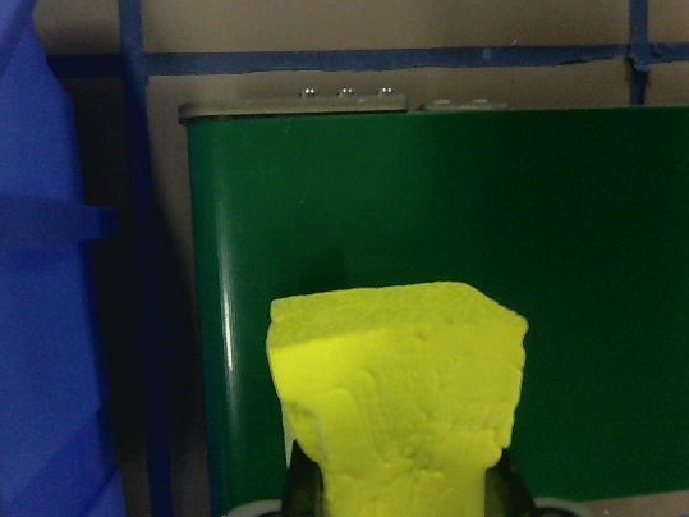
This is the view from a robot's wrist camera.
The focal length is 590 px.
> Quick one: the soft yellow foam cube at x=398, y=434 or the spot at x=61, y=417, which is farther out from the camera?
The spot at x=61, y=417.
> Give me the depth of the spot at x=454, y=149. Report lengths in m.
0.211 m.
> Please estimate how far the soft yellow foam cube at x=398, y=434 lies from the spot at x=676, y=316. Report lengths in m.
0.146 m.
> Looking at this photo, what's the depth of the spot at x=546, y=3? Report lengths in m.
0.271 m.
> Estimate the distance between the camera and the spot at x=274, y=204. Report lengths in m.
0.207 m.
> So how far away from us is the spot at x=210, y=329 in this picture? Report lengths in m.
0.211 m.
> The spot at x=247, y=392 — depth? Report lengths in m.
0.213 m.
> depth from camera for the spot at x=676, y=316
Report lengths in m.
0.226 m.
